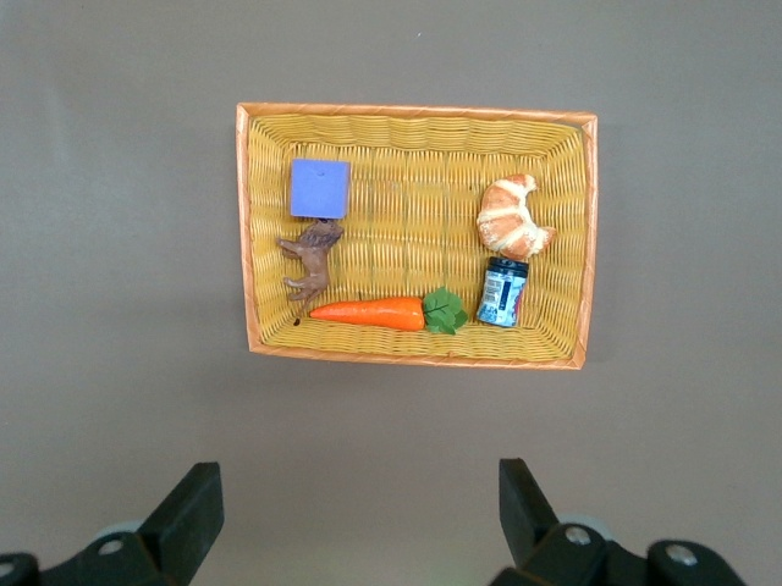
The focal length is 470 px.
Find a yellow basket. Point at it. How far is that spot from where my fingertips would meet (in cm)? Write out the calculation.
Where the fingertips would meet: pixel (362, 466), depth ≈ 16.4 cm
Yellow basket: pixel (424, 164), depth ≈ 57.0 cm
Ahead = object depth − fingertip depth = 57.0 − 16.4 = 40.6 cm
Right of the fingertips ≈ 4.8 cm
Down from the fingertips ≈ -21.7 cm
Straight-line distance = √(ahead² + right² + down²) = √(40.6² + 4.8² + (-21.7)²) = 46.3 cm
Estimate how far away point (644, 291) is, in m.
0.59
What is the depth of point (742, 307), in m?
0.58
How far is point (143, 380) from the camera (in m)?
0.63
